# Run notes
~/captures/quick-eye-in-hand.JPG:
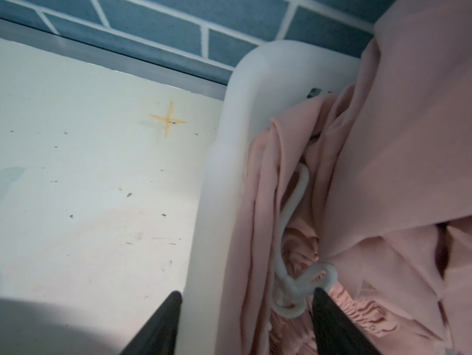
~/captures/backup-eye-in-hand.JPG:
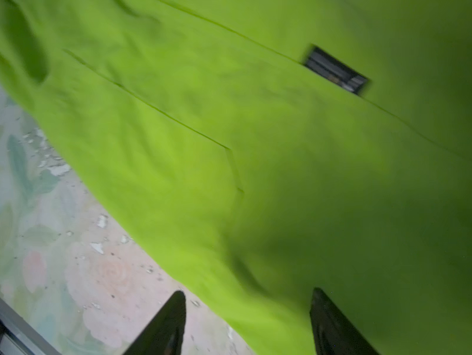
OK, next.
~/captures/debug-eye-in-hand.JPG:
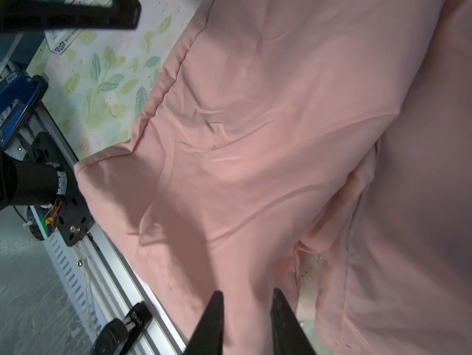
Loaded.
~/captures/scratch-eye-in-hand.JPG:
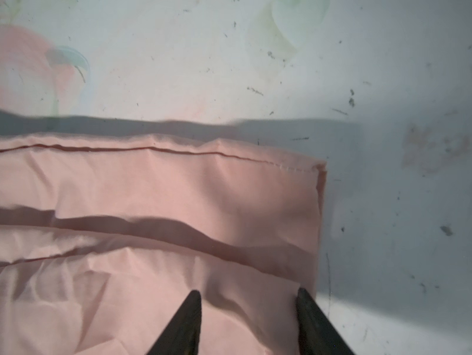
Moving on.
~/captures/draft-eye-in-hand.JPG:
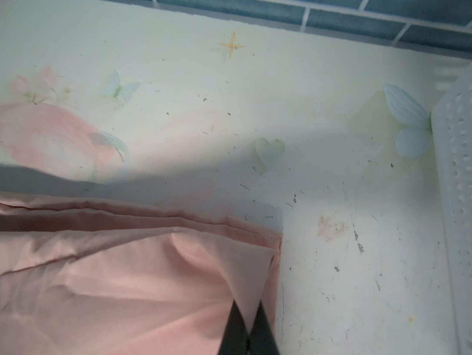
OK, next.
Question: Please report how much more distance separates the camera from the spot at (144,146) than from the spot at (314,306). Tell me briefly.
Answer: I'd say 46 millimeters.

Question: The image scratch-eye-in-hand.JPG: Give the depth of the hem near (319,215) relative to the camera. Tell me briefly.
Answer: That's 108 millimeters.

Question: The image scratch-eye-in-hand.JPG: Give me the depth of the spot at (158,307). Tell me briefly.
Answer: 125 millimeters or so.

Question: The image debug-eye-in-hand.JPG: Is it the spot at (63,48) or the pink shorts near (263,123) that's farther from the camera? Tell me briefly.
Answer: Farther: the spot at (63,48)

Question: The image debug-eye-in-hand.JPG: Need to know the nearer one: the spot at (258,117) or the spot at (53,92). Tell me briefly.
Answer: Closer: the spot at (258,117)

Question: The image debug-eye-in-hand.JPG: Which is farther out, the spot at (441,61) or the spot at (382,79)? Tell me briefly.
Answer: Probably the spot at (441,61).

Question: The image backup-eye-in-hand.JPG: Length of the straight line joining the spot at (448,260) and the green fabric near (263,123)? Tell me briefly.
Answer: Roughly 131 millimeters.

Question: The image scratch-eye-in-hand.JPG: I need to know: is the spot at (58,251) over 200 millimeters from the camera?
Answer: No

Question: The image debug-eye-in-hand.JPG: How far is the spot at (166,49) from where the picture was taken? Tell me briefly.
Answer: About 302 millimeters from the camera.

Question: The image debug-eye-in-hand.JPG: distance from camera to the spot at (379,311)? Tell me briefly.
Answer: 179 millimeters or so.

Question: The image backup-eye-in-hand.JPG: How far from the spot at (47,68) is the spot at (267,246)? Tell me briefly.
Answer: About 189 millimeters.

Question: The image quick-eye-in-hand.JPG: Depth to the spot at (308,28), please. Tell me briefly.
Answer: Approximately 158 millimeters.

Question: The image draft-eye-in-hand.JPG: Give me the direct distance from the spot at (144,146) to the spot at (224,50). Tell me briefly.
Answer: Straight line: 150 millimeters.

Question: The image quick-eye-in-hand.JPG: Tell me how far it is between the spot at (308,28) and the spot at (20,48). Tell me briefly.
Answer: Straight line: 252 millimeters.

